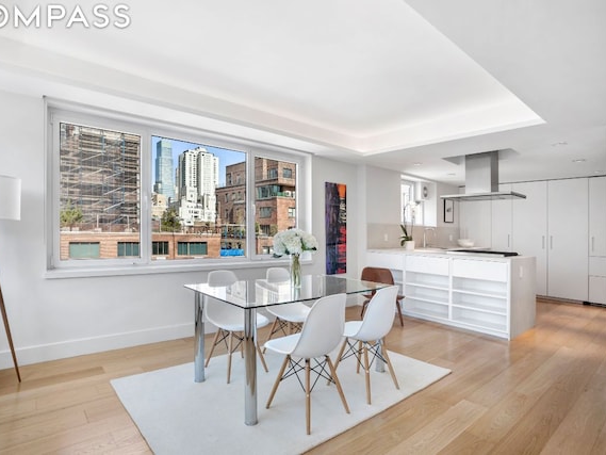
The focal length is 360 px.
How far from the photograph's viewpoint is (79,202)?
3376 mm

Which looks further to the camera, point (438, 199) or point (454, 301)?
point (438, 199)

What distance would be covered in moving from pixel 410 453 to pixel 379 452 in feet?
0.55

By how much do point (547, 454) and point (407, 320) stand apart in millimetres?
2961

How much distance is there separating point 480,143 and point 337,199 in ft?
6.77

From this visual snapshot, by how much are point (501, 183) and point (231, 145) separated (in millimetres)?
5823

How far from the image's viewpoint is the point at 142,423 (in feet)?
7.13

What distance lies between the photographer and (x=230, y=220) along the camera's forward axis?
4.48m

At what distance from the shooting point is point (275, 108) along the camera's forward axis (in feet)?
13.1

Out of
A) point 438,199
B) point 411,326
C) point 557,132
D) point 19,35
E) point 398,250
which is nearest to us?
point 19,35

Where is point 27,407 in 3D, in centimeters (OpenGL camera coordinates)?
(-186, -121, -235)

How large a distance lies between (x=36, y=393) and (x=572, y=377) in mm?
4227

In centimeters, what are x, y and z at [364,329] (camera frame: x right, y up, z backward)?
(43, -72, -250)

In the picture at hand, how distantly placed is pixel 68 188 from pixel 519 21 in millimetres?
3707

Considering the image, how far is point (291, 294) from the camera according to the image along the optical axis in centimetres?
259

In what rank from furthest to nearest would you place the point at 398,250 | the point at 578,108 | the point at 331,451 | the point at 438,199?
the point at 438,199
the point at 398,250
the point at 578,108
the point at 331,451

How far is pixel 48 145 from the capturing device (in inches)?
125

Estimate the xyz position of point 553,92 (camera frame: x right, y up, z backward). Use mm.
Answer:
(1909, 1034, -2760)

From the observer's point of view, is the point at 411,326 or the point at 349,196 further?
the point at 349,196

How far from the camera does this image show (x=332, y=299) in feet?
7.16

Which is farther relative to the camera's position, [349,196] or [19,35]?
[349,196]

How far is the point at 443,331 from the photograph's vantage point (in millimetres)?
4373

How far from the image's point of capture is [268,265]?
15.2 ft
